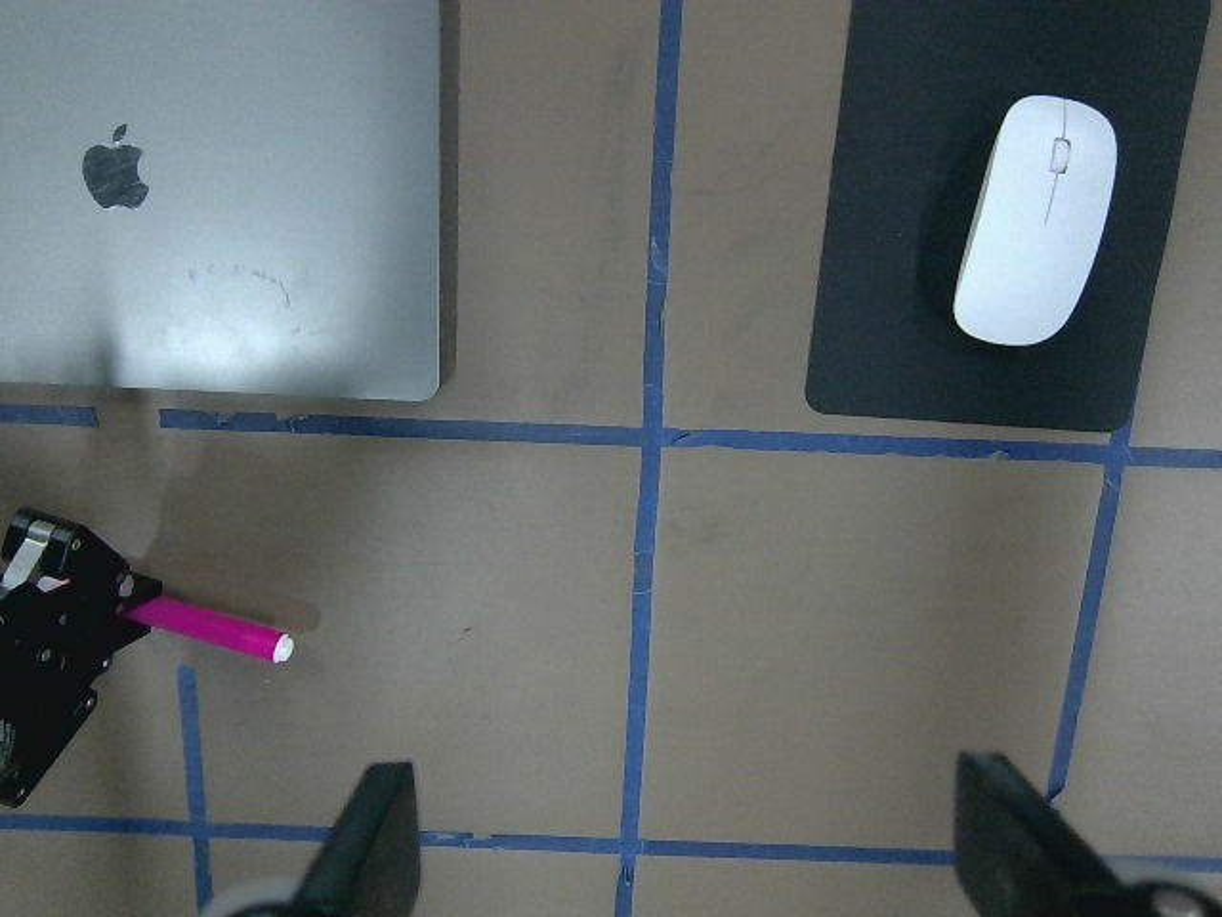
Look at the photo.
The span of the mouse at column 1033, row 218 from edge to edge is 6 centimetres.
